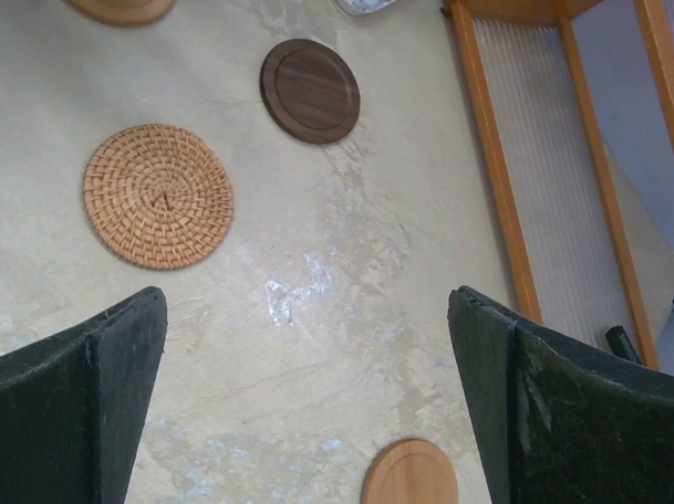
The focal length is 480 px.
the light wooden coaster at (412, 476) distance to camera ... 374mm.
required jaw opening for the woven coaster at (157, 188) ... 95mm.
depth to the woven coaster at (157, 188) ... 320mm.
